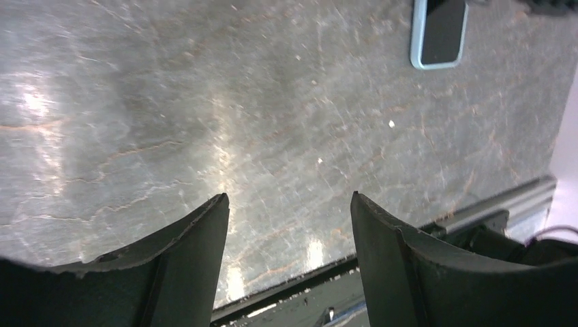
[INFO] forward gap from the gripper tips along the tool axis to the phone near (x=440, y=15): 23 cm
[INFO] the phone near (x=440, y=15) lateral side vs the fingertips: right
